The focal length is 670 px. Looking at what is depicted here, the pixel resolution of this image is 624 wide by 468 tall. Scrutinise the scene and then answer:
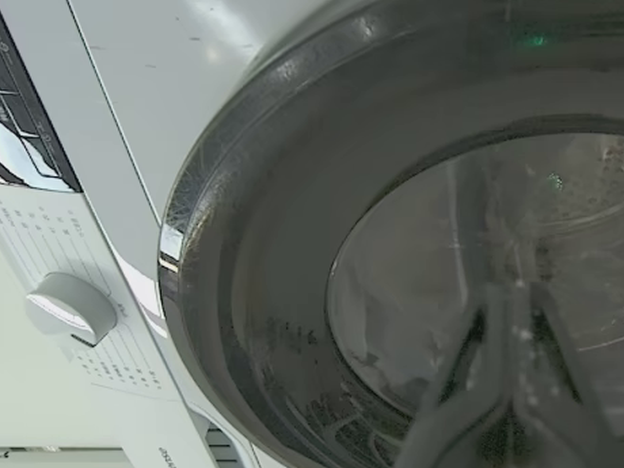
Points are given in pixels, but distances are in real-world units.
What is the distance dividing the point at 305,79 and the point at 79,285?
0.945ft

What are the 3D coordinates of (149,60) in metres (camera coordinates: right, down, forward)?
(-0.083, -0.092, 0.399)

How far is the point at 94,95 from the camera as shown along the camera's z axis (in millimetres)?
437

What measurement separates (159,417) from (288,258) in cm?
27.2

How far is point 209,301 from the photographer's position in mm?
419

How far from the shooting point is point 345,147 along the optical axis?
333mm

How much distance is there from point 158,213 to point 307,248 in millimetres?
125

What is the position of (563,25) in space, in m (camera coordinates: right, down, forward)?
(0.102, -0.088, 0.267)

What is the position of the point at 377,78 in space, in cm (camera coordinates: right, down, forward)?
(2.9, -6.9, 30.4)

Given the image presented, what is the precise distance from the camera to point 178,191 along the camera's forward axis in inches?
15.30

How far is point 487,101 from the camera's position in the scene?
298 millimetres

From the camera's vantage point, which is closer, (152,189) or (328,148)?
(328,148)

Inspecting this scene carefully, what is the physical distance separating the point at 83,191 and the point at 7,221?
7.4 cm

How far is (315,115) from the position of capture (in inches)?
12.80

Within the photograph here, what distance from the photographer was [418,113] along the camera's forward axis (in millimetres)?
312

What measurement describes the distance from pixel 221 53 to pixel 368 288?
0.16 meters

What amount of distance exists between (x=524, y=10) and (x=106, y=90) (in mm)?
252

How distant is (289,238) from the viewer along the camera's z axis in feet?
1.26

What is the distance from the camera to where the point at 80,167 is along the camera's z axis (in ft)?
1.55
